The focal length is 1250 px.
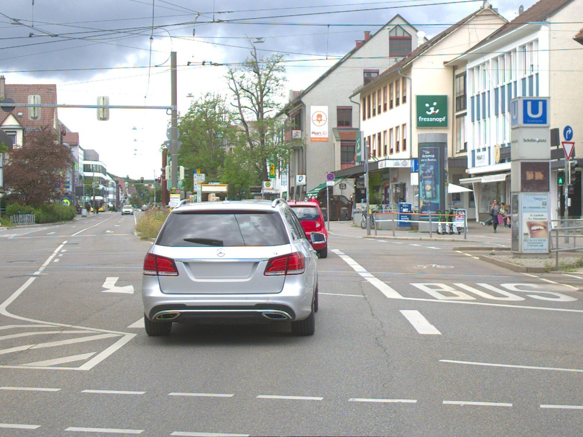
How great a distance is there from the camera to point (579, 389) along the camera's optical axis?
398 inches

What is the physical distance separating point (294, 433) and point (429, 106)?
2757 inches

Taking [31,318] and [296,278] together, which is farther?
[31,318]

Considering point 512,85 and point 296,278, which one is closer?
point 296,278

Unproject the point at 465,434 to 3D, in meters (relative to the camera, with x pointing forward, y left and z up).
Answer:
(8.12, -1.13, -1.40)

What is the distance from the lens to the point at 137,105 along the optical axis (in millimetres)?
53065

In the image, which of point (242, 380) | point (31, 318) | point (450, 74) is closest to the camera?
point (242, 380)

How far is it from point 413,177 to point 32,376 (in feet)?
227

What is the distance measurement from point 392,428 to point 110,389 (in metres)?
2.77

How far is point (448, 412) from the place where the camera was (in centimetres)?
890

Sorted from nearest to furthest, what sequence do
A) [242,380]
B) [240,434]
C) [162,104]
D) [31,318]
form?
[240,434] < [242,380] < [31,318] < [162,104]

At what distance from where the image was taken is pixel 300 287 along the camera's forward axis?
1227 centimetres

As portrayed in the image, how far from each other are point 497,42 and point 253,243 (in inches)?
2261

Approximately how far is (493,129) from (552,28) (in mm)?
11833

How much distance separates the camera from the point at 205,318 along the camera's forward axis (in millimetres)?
12216

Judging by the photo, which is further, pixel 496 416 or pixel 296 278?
pixel 296 278

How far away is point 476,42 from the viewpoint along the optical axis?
7762 cm

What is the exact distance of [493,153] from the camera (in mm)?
71530

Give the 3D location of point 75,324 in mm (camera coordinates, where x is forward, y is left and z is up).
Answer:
(14970, 2585, -1267)

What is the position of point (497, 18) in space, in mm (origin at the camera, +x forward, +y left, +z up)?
(77778, -12843, 12375)

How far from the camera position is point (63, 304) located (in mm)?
18221

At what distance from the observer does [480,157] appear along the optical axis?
243 feet

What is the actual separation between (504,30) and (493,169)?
11.2m
